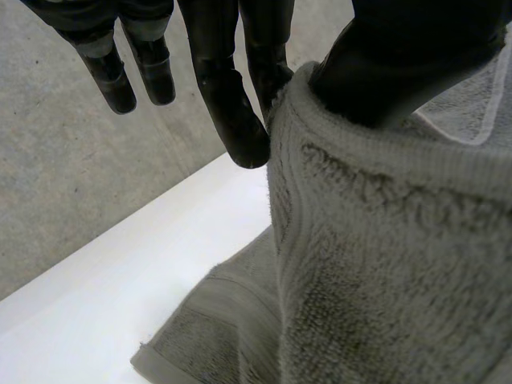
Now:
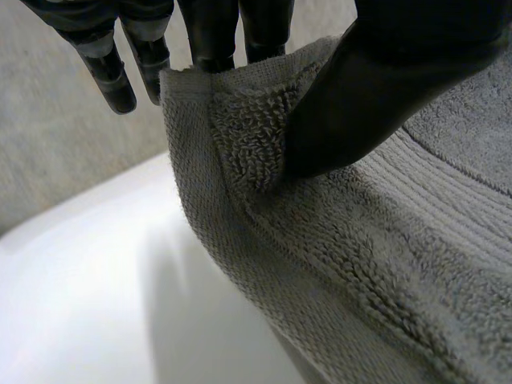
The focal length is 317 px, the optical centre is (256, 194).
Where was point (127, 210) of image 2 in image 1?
[47, 324]
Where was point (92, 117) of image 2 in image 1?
[4, 229]
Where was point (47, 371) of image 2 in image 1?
out of view
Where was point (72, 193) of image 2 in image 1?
out of view
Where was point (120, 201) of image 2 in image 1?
[39, 312]
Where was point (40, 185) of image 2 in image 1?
out of view
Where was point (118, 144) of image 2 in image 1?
[34, 248]
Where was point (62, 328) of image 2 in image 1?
out of view
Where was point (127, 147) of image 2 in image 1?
[44, 249]
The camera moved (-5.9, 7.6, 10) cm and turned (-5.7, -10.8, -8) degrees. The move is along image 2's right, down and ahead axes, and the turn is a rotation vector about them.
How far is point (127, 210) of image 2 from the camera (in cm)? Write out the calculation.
Match in image 1: (47, 324)
Lens distortion: small
Without the rotation = (47, 324) rotated by (5.7, 10.8, 8) degrees = (117, 256)
Disparity in y = 256 - 210 = 46 px
Pixels from centre = 256 - 194 = 62 px
Depth = (focal length * move down - pixels from centre * move ahead) / disparity = (317 * 7.6 - 62 * 10) / 46 = (2409.2 - 620) / 46 = 1789.2 / 46 = 38.9 cm
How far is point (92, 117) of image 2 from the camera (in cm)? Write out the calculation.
Match in image 1: (4, 229)
Lens distortion: small
Without the rotation = (4, 229) rotated by (5.7, 10.8, 8) degrees = (90, 168)
Disparity in y = 168 - 117 = 51 px
Pixels from centre = 168 - 194 = -26 px
Depth = (focal length * move down - pixels from centre * move ahead) / disparity = (317 * 7.6 - (-26) * 10) / 51 = (2409.2 - (-260)) / 51 = 2669.2 / 51 = 52.3 cm
